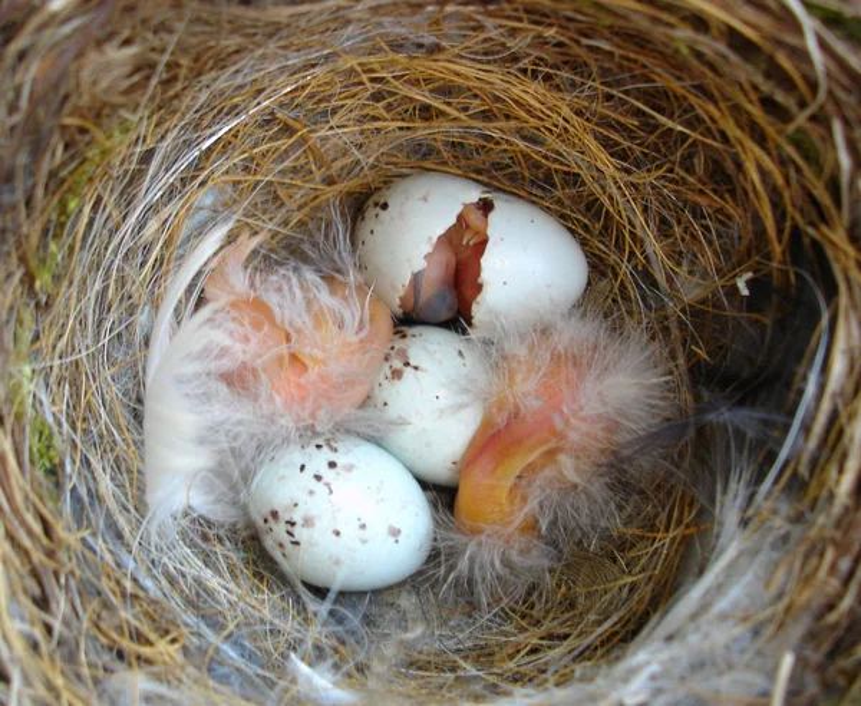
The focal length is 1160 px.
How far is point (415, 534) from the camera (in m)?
0.09
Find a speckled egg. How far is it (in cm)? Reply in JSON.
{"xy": [342, 514], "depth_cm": 8.8}
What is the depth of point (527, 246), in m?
0.10
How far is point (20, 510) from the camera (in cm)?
7.7
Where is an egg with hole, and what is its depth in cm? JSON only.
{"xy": [467, 253], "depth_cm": 9.7}
